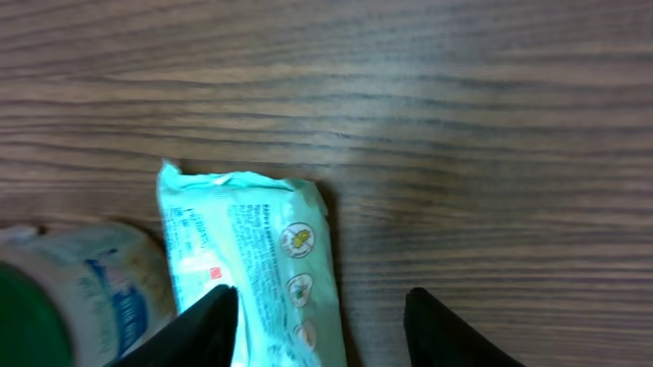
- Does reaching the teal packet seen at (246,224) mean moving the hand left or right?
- I'm going with left.
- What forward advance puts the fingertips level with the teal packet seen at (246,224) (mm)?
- Estimated 33 mm.
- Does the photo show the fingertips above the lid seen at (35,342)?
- Yes.
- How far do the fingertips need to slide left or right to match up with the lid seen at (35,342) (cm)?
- Roughly 8.4 cm to the left for the lid seen at (35,342).
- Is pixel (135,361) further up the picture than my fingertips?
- No.
